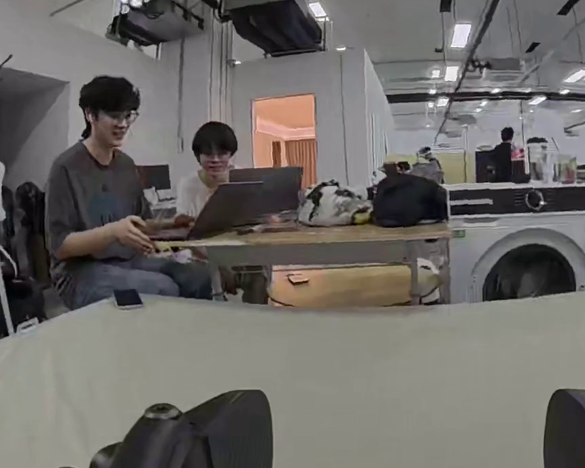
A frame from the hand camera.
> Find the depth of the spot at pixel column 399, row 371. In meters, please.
0.59 m.
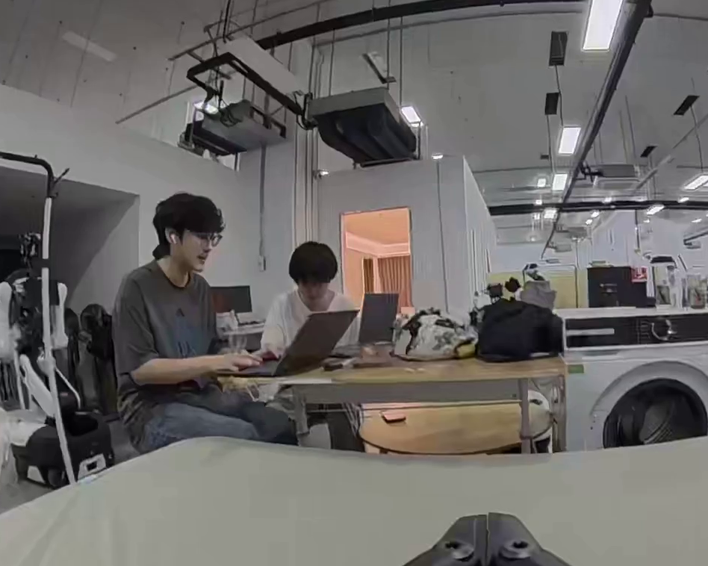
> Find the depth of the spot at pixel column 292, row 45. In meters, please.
5.95 m.
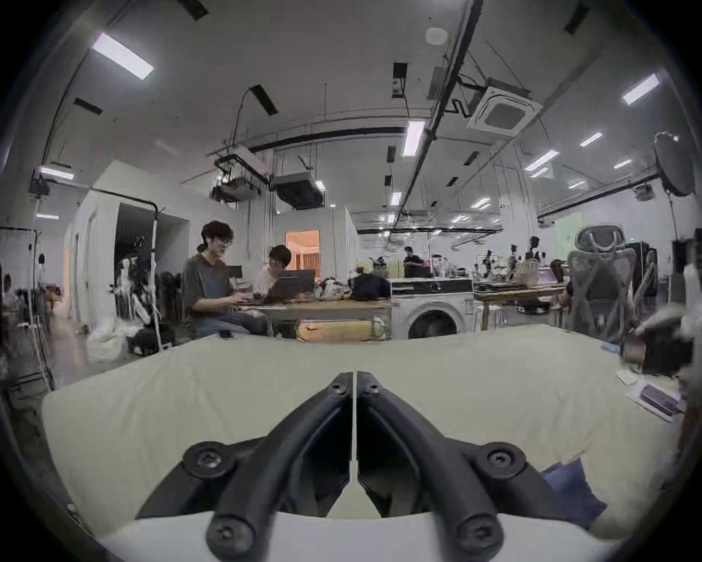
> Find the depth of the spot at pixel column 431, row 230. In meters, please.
8.09 m.
